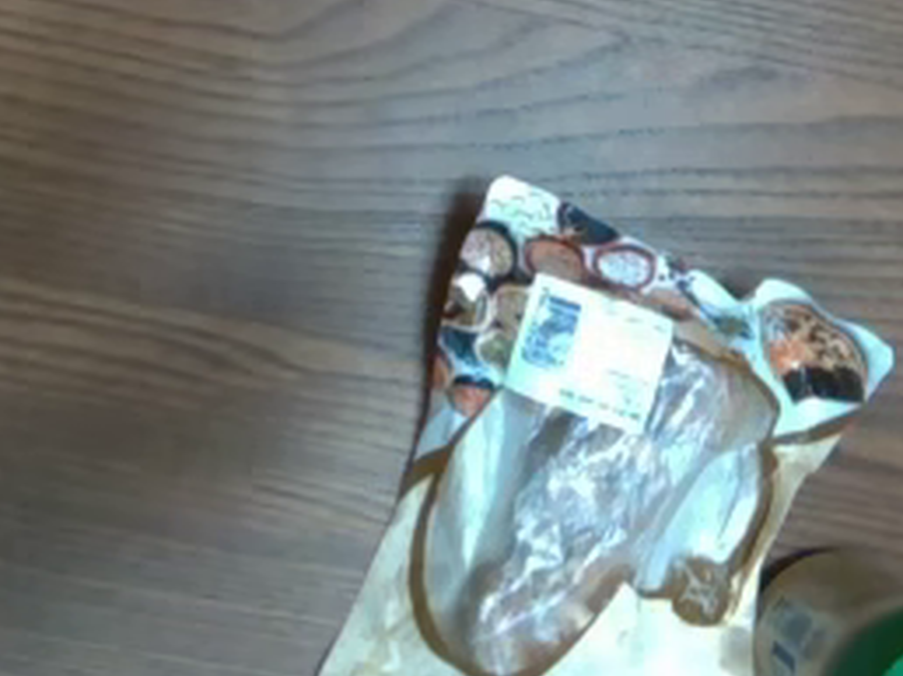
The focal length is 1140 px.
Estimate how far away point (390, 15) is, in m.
0.393
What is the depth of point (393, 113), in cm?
39.4
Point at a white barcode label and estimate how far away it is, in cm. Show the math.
Location: (586, 369)
Opposite edges: (520, 331), (660, 377)
Size in pixels = sqrt((660 - 520)**2 + (377 - 331)**2) = 147 px
Real size ~ 4.8 cm
Distance from the camera = focal length * real size / size in pixels = 1140 * 4.8 / 147 = 37.2 cm
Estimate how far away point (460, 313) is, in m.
0.373
